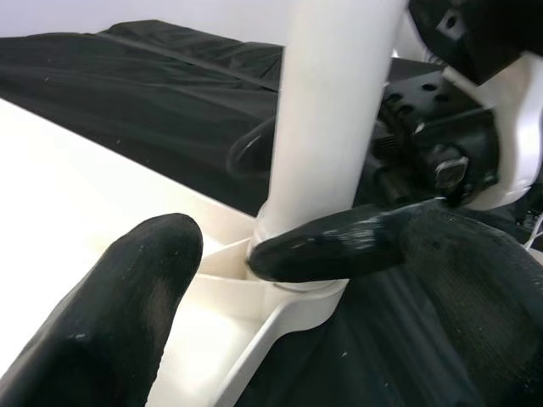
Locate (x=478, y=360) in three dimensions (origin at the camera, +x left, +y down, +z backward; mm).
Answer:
(-40, 32, -69)

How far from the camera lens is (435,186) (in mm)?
131

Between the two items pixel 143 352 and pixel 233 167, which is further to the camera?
pixel 233 167

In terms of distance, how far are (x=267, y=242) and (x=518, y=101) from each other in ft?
0.350

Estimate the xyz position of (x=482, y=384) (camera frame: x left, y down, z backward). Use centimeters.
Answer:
(-4.1, 3.6, -6.8)

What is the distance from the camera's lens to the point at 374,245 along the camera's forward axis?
0.126 metres

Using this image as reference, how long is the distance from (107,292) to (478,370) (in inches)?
2.86

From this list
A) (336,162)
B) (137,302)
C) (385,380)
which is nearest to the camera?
(137,302)

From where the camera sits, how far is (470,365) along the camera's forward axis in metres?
0.071

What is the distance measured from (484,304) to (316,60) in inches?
3.32

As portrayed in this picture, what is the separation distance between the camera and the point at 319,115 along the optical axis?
0.121 meters

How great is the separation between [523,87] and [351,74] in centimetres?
6.1

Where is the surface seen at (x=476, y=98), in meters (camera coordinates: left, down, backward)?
(-0.078, -0.040, -0.133)

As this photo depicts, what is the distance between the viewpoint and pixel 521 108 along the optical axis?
0.404ft

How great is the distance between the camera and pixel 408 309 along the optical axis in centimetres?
20.4

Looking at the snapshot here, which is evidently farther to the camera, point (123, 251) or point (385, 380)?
point (385, 380)

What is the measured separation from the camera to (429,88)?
14.5 cm

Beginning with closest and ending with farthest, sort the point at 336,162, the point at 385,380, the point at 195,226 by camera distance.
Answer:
the point at 195,226 < the point at 336,162 < the point at 385,380

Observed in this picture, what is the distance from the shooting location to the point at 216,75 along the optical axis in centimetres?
43.9

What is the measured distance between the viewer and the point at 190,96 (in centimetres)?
38.7

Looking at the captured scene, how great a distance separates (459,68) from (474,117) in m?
0.023

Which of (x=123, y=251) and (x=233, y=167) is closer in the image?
(x=123, y=251)

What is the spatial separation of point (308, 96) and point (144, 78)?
353 mm
